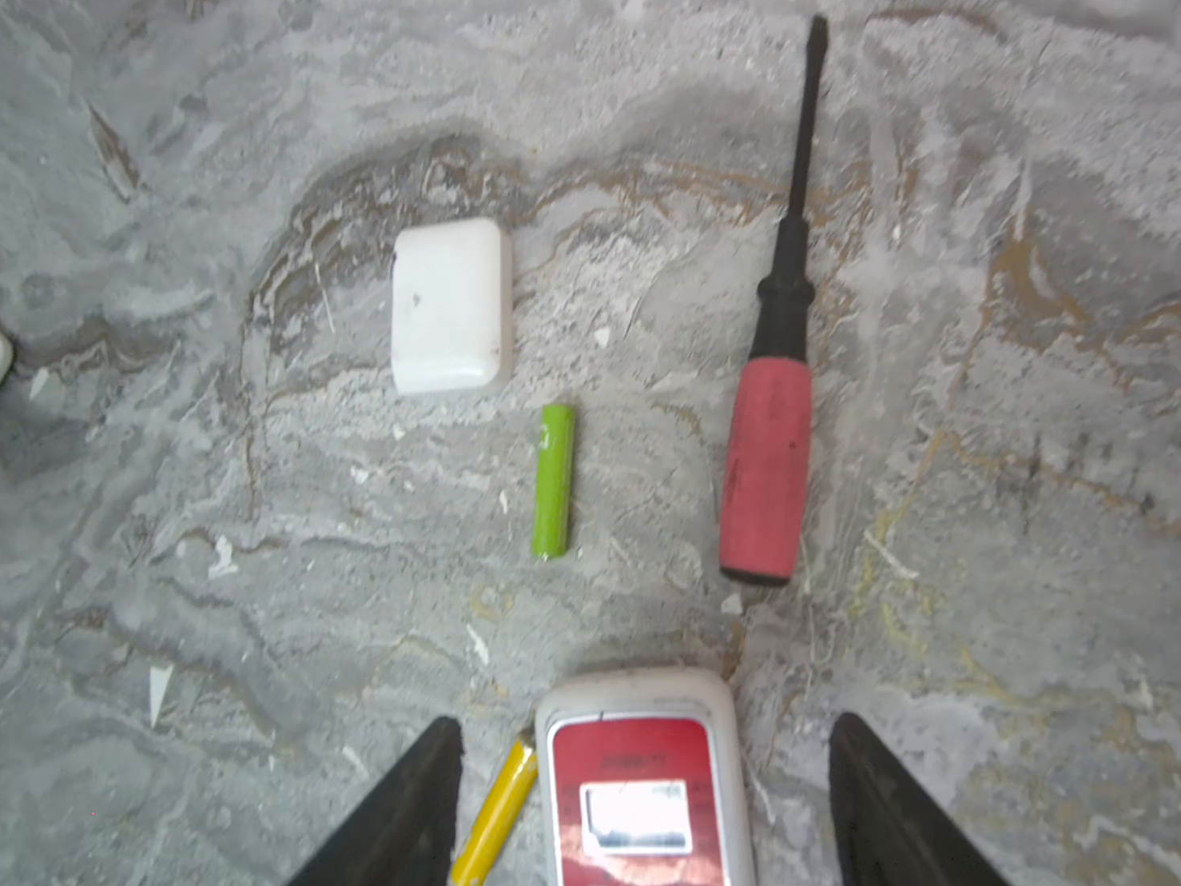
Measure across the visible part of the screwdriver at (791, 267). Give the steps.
Actual size ≈ 16.5 cm
Opposite edges: (754, 584), (821, 16)
Size in the image = √((821 - 754)² + (584 - 16)²) = 572 px
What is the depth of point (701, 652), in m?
0.15
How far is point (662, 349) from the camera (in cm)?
16.8
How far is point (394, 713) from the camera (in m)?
0.17
